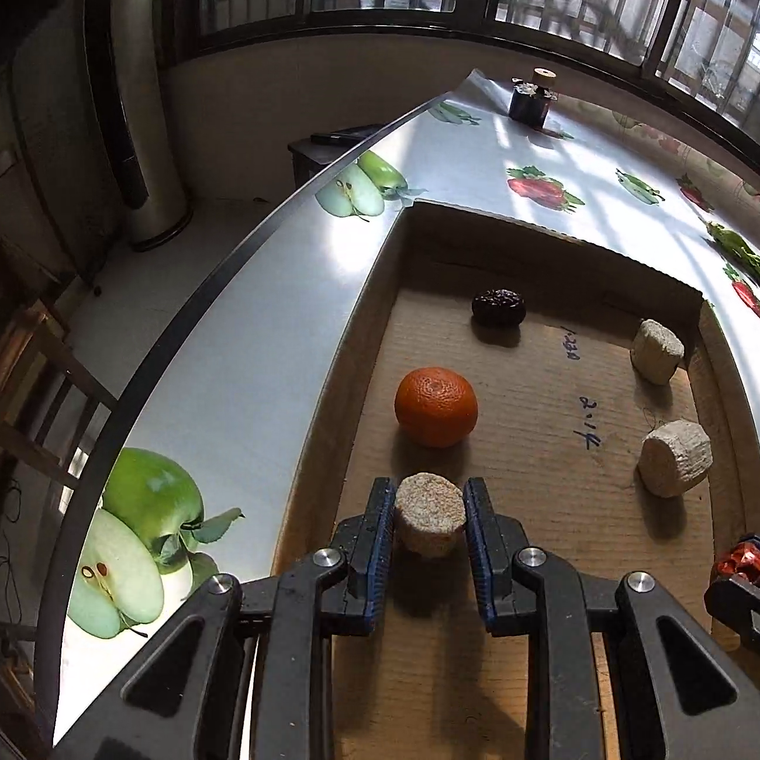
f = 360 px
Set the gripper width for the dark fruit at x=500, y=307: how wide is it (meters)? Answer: 0.019 meters
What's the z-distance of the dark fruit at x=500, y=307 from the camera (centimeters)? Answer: 17.3 centimeters
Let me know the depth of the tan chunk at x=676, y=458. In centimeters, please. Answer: 12.8 centimeters
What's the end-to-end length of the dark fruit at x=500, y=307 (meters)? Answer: 0.027 meters
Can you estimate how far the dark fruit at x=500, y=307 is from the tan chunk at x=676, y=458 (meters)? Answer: 0.111 meters
